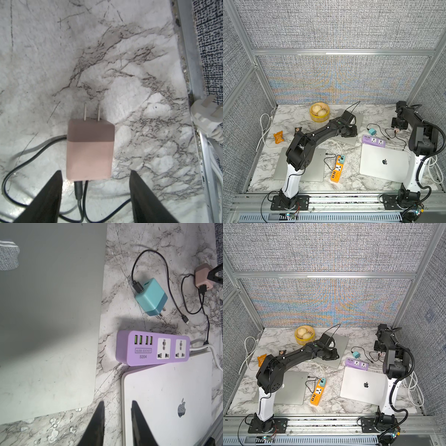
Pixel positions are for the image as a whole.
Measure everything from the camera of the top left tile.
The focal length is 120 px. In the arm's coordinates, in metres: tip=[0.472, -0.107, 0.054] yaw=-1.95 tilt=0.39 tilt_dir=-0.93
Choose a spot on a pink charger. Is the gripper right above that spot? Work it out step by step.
Pink charger: pixel (89, 150)
Where the gripper would land: (94, 169)
Error right in the image: about -0.004 m
Error up in the image: about 0.017 m
Image right, in the arm's axes = (cos(yaw), sin(yaw)) = (cos(-1.95), sin(-1.95)) = (-0.370, -0.929)
Image up, in the arm's axes = (-sin(yaw), cos(yaw)) = (0.929, -0.370)
Move = error right * image right + error up * image up = -0.004 * (-0.370, -0.929) + 0.017 * (0.929, -0.370) = (0.017, -0.003) m
Target = tip + move = (0.472, -0.107) + (0.017, -0.003) = (0.489, -0.110) m
Distance to move = sqrt(0.017^2 + (-0.003)^2) = 0.017 m
Lined up (within 0.02 m)? 0.017 < 0.02, so yes
